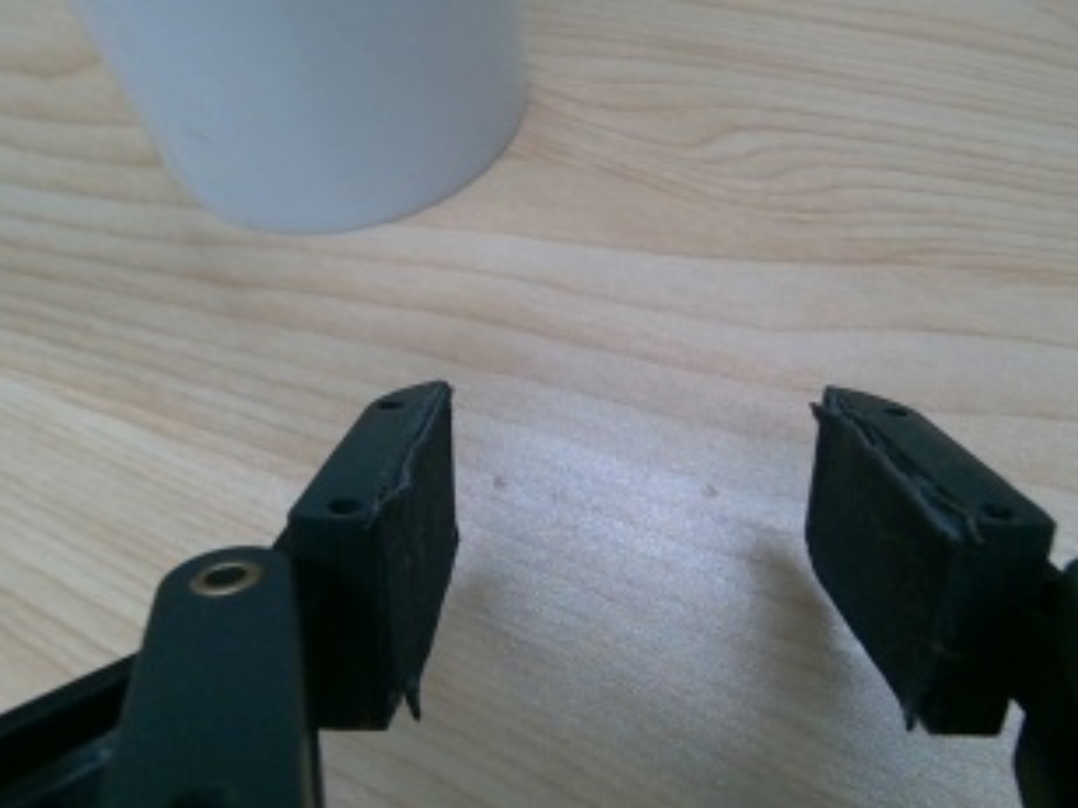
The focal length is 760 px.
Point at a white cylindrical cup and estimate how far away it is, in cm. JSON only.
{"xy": [330, 110], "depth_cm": 13.0}
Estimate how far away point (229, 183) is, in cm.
14.5
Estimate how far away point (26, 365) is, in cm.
13.7
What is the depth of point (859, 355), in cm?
13.2
